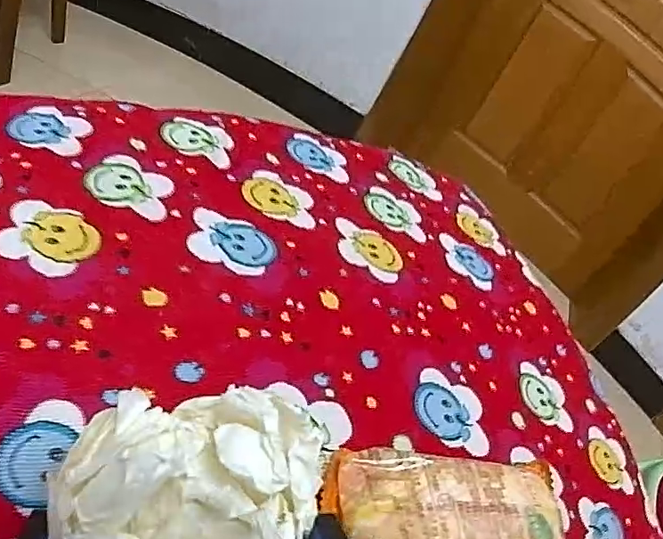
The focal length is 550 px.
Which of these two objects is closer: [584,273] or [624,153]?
[624,153]

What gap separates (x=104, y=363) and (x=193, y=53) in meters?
1.802

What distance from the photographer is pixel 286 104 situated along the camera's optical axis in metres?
1.710

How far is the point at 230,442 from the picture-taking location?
0.318ft

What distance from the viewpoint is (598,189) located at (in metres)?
1.625

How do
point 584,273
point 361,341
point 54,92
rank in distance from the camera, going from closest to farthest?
1. point 361,341
2. point 54,92
3. point 584,273

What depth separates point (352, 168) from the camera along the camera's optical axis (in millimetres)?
316

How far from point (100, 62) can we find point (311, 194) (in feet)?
4.930

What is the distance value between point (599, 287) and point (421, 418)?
168.3cm

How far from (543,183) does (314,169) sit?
1.597 m

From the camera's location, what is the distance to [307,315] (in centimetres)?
20.6

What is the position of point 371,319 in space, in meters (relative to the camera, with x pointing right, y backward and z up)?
(0.016, -0.224, -0.020)

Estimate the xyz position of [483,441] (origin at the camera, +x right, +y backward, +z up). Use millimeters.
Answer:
(63, -206, -64)

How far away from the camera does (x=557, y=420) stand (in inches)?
9.65

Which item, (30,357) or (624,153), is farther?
(624,153)

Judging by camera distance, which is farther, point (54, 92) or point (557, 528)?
point (54, 92)

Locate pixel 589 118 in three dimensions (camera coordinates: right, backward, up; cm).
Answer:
(82.8, -155.1, 50.0)

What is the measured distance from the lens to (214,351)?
0.565ft

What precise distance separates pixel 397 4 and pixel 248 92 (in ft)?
1.860

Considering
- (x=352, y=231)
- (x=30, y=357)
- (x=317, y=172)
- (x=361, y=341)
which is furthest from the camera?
(x=317, y=172)

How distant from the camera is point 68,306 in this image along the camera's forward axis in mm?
158

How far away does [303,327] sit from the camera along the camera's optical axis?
0.658ft

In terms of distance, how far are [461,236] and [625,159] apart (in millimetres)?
1543
